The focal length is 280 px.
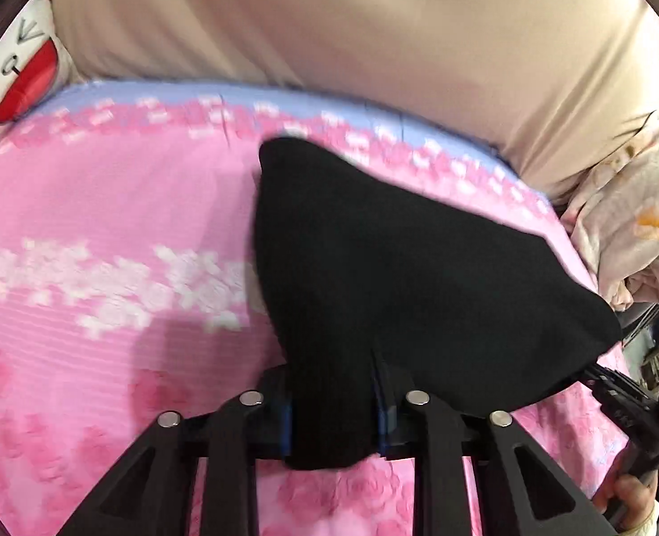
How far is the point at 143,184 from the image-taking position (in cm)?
19.2

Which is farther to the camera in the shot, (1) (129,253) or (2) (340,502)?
(1) (129,253)

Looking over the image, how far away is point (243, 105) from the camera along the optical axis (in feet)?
1.092

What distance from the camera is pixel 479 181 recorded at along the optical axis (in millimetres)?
421

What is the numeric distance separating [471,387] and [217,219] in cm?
21.2

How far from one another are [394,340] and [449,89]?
423mm

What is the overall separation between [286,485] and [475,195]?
43.1 cm

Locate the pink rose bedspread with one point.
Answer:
[89,200]

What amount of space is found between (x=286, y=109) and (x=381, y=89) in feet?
0.532

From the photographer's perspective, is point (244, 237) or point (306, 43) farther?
point (306, 43)

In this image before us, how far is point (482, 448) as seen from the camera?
5.8 centimetres

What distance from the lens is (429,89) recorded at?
1.193 ft

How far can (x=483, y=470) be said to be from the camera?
0.053 metres

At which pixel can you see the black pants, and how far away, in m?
(407,272), 0.181 m

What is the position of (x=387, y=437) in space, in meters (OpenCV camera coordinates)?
(0.016, 0.047, 0.065)

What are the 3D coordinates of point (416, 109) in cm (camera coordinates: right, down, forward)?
(15.5, -28.6, 42.3)

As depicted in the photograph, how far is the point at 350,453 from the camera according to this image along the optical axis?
0.079 metres

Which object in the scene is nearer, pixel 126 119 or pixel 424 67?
pixel 126 119

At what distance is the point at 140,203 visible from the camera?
179 mm
